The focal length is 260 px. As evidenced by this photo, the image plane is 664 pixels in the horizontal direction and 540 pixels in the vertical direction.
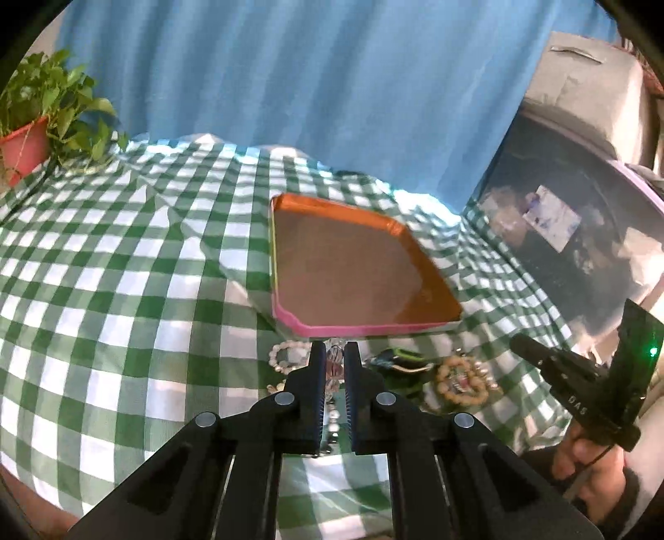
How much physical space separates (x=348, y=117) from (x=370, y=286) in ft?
1.238

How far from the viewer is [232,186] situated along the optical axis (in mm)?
385

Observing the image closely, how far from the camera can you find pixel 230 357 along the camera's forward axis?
0.191 metres

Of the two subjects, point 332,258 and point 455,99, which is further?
point 455,99

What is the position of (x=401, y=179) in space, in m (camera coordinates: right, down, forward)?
(0.169, -0.252, 0.584)

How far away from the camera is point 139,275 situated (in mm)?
207

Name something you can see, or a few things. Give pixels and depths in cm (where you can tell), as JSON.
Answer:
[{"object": "orange bead bracelet", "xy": [461, 380]}, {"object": "white bead bracelet", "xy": [286, 357]}, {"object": "orange tray", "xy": [365, 330], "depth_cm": 25.1}, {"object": "clear bead bracelet", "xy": [334, 366]}]

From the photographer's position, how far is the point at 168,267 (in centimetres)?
22.9

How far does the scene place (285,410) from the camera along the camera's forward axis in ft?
0.227

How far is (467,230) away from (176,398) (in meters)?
0.755

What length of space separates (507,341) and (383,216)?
1.019ft

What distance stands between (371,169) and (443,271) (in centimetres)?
30.4

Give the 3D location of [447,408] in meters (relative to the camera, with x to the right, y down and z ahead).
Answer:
(0.118, 0.132, 0.221)

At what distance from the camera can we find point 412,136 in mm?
505

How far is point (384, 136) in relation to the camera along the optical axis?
503 millimetres

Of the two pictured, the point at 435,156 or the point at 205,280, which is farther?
the point at 435,156

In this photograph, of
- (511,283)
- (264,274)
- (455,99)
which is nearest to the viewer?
(264,274)

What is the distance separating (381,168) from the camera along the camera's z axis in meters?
0.563
